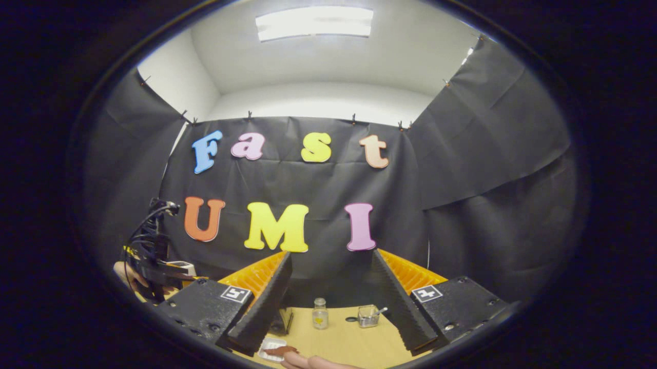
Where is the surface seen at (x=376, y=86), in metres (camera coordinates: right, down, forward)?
(0.636, -1.565, 1.787)

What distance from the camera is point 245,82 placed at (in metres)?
1.502

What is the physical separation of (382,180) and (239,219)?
2.881ft

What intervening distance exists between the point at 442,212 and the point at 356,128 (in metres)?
0.872

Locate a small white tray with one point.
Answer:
(272, 349)

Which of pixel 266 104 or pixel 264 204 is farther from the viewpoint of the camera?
pixel 266 104

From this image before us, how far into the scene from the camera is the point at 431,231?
800mm

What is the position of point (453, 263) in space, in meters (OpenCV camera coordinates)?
(0.630, 0.439, 0.574)

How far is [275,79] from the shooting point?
1.594 metres

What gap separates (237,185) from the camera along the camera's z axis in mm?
882

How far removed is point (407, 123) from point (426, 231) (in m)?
1.001

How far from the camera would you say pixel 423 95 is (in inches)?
72.81

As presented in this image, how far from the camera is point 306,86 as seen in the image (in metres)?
1.658

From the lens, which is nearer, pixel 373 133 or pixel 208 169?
pixel 208 169

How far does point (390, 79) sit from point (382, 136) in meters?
1.403

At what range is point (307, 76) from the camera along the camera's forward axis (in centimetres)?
162.6

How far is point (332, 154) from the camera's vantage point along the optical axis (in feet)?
3.353

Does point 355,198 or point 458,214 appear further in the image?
point 355,198
